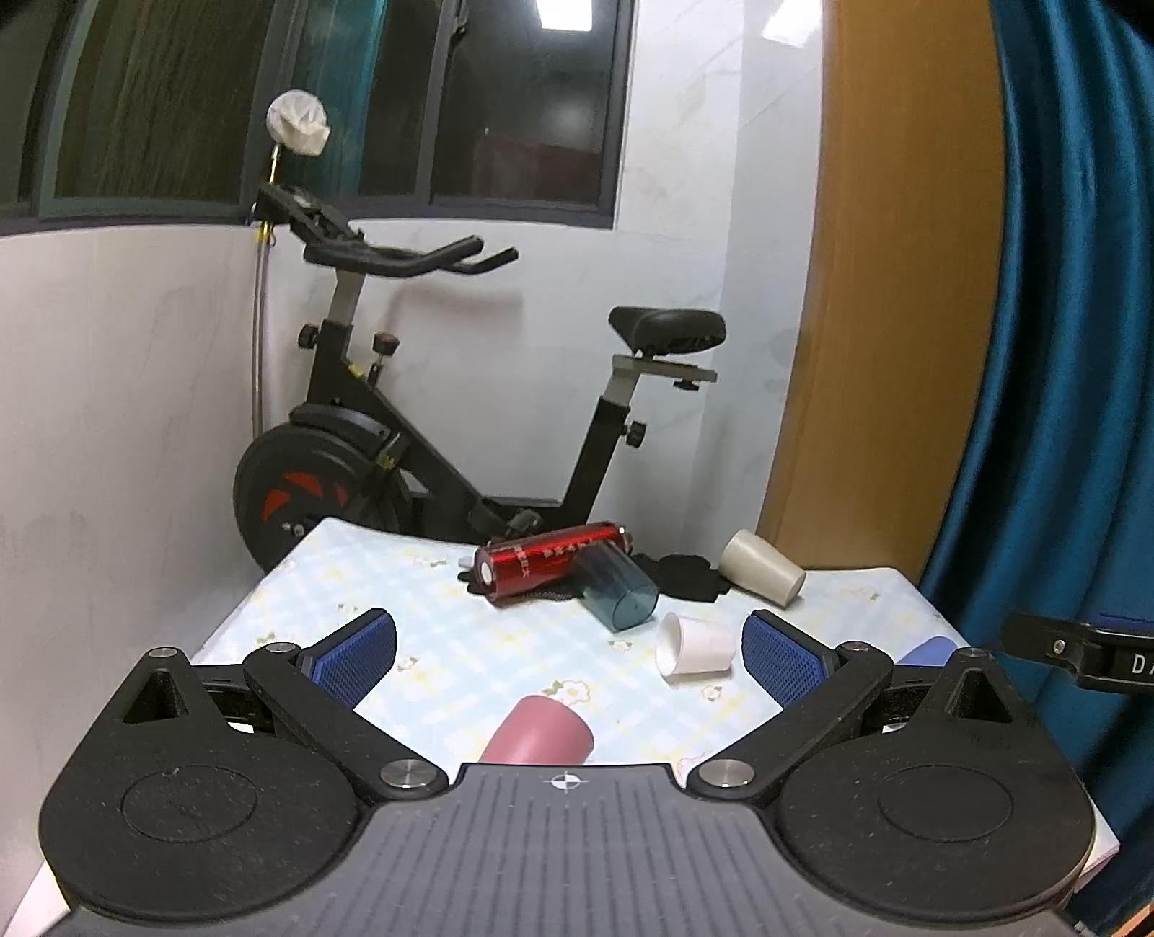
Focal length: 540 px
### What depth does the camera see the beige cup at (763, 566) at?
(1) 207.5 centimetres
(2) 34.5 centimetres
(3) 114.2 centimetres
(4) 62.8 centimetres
(4)

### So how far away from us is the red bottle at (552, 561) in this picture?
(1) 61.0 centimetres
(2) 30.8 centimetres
(1)

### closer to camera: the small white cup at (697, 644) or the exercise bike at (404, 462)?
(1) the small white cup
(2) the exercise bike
(1)

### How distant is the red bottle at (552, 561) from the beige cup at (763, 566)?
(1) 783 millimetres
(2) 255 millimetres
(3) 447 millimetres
(2)

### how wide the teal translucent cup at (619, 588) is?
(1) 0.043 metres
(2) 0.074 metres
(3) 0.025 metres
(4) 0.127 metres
(2)

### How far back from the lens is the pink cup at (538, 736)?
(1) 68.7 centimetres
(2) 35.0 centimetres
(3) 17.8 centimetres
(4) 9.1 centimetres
(2)

